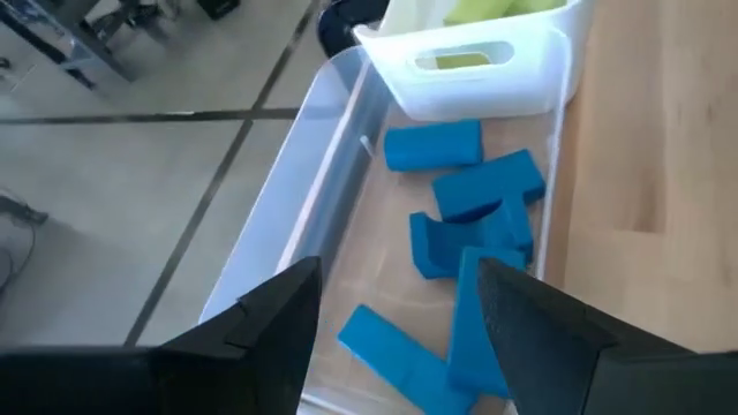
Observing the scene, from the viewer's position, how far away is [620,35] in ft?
0.833

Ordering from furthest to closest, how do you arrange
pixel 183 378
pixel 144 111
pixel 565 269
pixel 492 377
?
pixel 144 111
pixel 565 269
pixel 492 377
pixel 183 378

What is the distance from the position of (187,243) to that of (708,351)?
1.731 meters

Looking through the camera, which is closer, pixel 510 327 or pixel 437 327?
pixel 510 327

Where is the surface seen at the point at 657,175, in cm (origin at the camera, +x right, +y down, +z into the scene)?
(15.3, -1.9, 19.8)

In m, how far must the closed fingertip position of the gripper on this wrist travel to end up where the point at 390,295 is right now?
0.112

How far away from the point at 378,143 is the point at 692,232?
7.49 inches

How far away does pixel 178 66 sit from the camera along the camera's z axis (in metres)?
2.502

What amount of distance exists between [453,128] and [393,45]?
61 millimetres

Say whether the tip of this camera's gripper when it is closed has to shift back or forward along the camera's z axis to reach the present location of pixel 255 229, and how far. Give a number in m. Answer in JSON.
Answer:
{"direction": "forward", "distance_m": 0.079}

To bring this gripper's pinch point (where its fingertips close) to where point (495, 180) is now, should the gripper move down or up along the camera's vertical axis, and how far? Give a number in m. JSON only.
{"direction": "up", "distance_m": 0.037}

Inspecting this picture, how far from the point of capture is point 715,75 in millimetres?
214

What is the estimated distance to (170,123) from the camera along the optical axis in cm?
216.3

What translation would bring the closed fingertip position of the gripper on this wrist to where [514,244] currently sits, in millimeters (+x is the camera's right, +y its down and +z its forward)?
(62, -2, 78)

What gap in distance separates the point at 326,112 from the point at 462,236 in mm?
112

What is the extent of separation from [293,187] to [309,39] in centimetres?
204.3

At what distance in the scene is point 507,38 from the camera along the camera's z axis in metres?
0.197

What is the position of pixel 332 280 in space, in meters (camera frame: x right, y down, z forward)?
(-0.025, 0.044, 0.239)

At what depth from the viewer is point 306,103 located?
0.216 metres

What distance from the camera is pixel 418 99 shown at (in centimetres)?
26.0

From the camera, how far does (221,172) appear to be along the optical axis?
1.759 meters

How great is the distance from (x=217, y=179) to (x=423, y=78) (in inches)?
66.39

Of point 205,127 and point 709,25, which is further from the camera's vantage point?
point 205,127

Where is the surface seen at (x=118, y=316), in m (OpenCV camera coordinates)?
(-1.064, 0.441, 1.550)

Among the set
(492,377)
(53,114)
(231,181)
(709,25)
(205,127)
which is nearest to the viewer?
(492,377)

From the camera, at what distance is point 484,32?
0.649 ft

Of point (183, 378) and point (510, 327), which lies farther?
point (510, 327)
